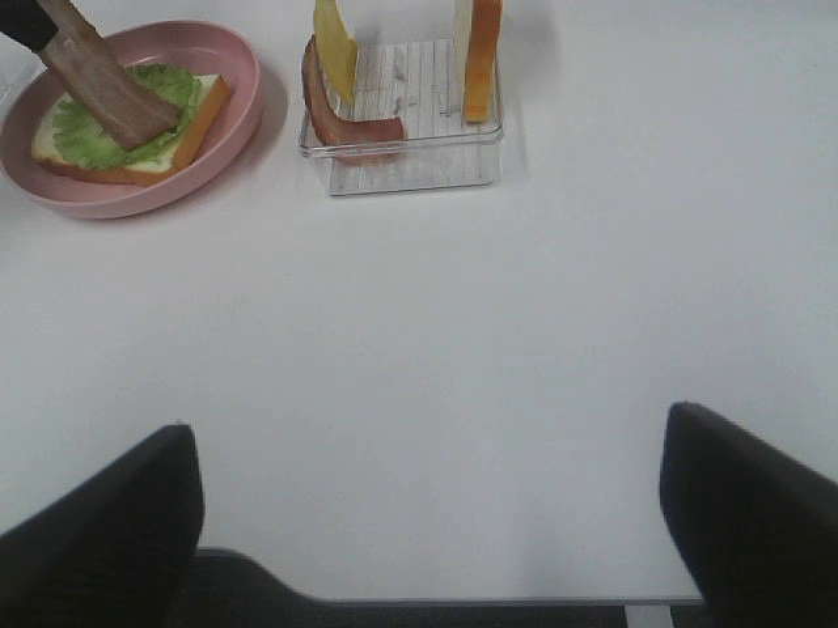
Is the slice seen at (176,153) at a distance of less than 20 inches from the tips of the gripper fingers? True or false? True.
